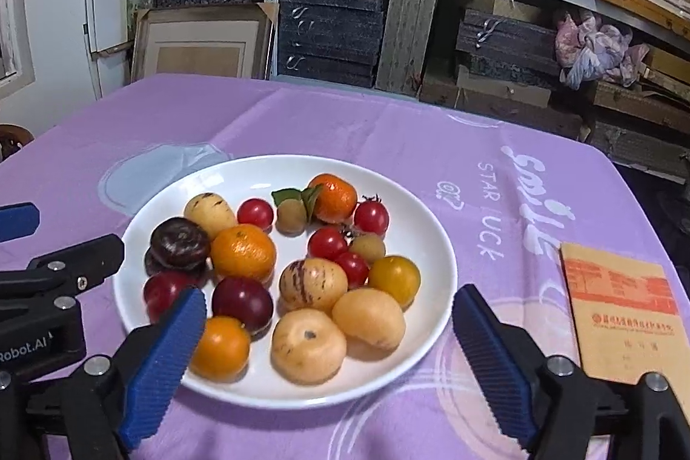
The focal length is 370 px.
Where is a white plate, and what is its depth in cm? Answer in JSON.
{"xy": [430, 279], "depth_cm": 26.6}
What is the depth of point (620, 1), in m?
0.807
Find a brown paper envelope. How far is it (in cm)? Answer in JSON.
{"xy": [630, 328], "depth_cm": 23.3}
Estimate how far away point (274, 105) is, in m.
0.582
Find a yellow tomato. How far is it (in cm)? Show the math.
Location: (392, 277)
Edge pixels: (374, 262), (417, 292)
Apparent size = sqrt((417 - 374)**2 + (292 - 262)**2) = 52 px
Actual size ~ 3.7 cm
Depth = focal length * actual size / apparent size = 370 * 3.7 / 52 = 26.3 cm
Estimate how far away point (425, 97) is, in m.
1.281
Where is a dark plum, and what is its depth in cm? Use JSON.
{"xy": [179, 243], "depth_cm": 24.1}
